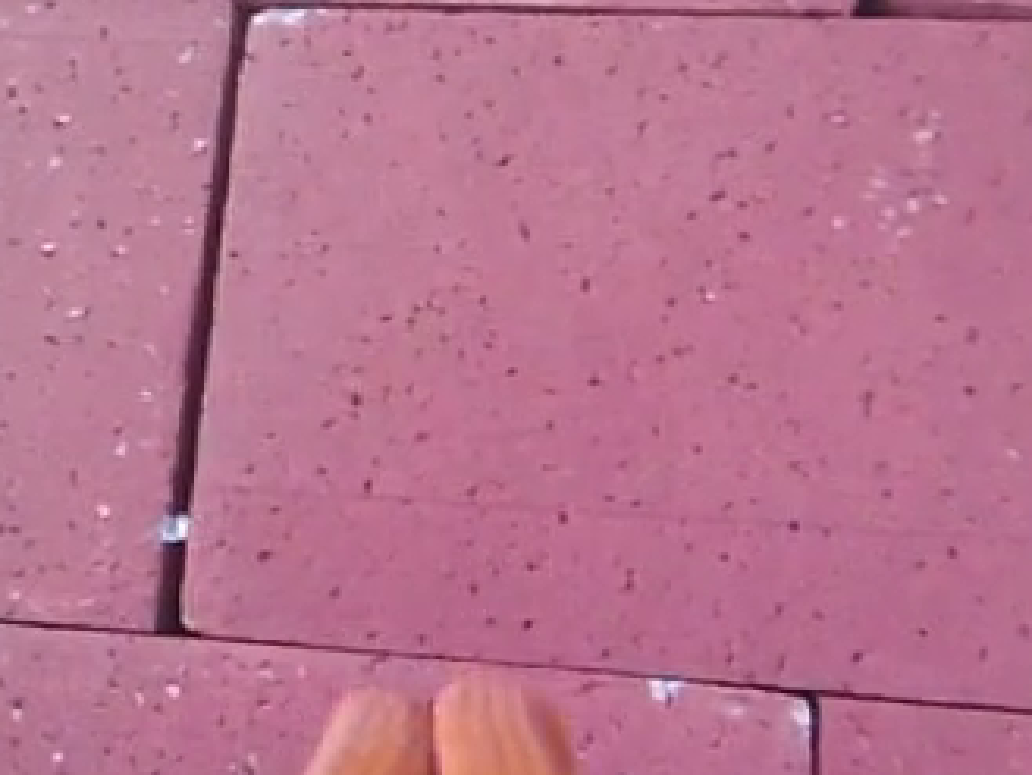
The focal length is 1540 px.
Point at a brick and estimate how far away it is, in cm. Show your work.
Pixel: (923, 362)
Edge pixels: (819, 688), (843, 26)
Size in the image = √((843 - 819)² + (688 - 26)²) = 662 px
True size ≈ 11.6 cm
Depth = focal length × true size / size in the image = 1540 × 11.6 / 662 = 27.0 cm
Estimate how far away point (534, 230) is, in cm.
27.9
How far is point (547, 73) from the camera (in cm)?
28.3
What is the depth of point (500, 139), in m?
0.28
